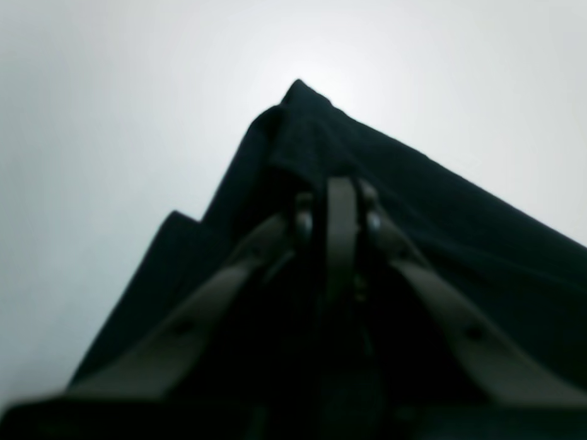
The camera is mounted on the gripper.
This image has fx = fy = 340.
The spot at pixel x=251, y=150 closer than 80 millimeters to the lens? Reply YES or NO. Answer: NO
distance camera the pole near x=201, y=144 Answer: I can't tell, because I don't see any pole.
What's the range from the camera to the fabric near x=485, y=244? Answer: 155 millimeters
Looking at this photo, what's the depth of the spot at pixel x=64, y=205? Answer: 132 millimeters
